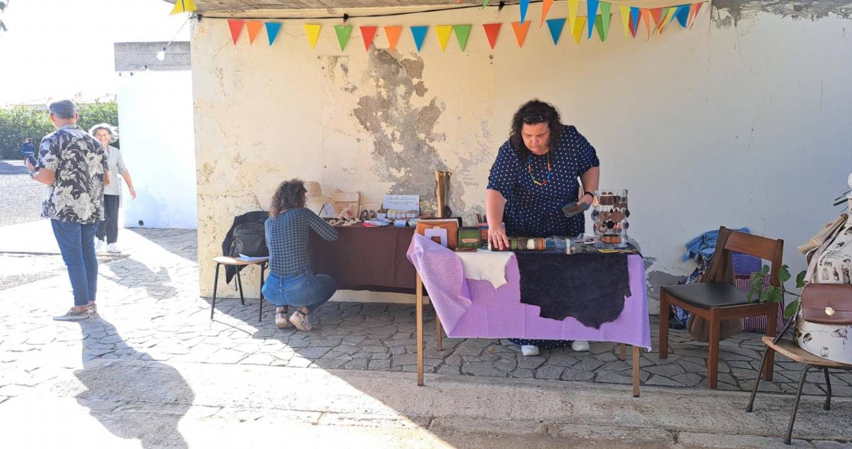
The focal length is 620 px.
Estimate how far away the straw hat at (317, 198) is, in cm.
577.3
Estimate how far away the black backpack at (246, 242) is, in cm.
531.2
